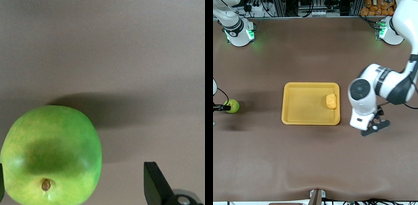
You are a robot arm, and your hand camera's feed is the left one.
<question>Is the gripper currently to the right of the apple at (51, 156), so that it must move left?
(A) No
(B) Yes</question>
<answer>B</answer>
